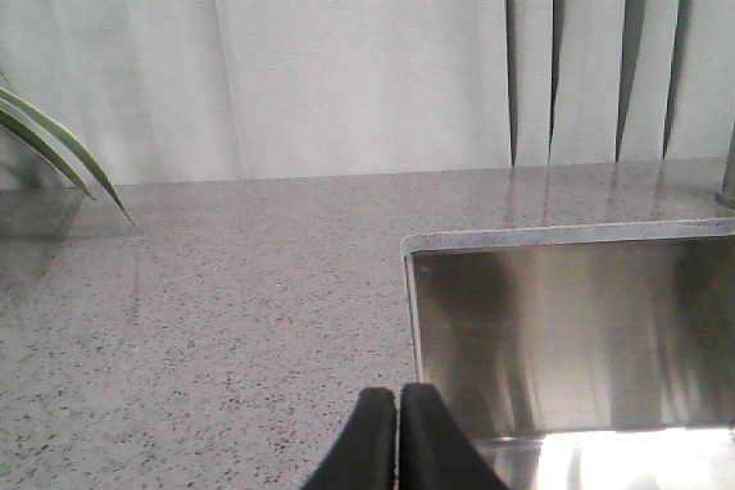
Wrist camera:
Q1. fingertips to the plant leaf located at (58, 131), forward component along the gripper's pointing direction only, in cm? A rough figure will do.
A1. 35

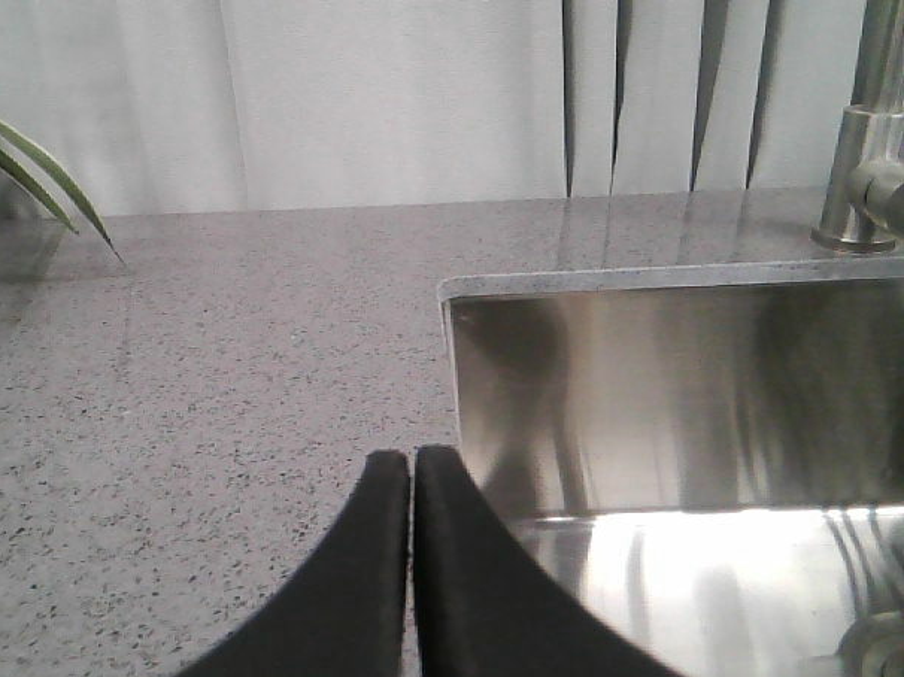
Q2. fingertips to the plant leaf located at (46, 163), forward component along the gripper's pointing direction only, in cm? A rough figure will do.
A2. 35

